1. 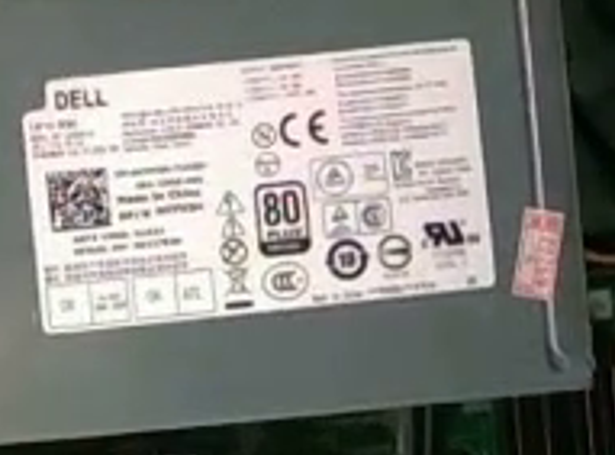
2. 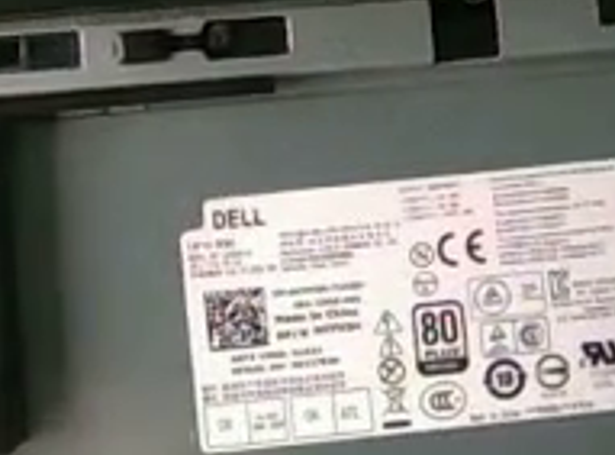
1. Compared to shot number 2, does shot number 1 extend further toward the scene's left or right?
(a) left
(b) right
(b) right
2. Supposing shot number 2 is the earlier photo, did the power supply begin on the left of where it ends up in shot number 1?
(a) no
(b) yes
(a) no
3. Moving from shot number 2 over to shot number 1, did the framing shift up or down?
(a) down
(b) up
(a) down
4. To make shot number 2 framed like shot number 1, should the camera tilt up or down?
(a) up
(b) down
(b) down
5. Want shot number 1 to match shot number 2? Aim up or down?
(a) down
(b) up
(b) up
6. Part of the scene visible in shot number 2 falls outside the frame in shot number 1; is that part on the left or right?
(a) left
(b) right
(a) left
